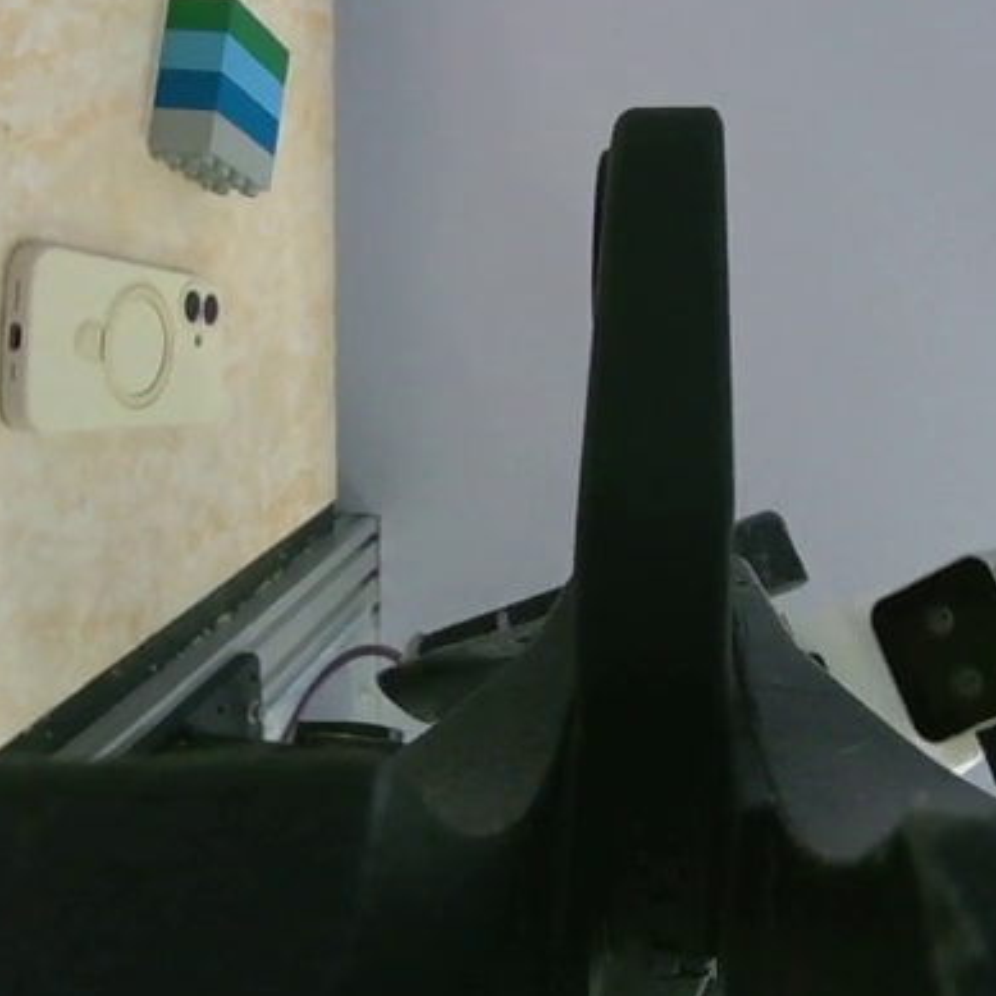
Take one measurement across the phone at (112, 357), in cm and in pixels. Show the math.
Physical size ≈ 7.5 cm
Edges: (112, 259), (112, 428)
Apparent size = 428 − 259 = 169 px
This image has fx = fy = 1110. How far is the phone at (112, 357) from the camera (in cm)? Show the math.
Depth = focal length × physical size / apparent size = 1110 × 7.5 / 169 = 49.3 cm
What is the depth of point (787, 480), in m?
0.81
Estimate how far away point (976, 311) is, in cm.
76.5
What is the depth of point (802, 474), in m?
0.81
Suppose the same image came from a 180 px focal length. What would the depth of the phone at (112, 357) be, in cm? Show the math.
Depth = focal length × physical size / apparent size = 180 × 7.5 / 169 = 8.0 cm
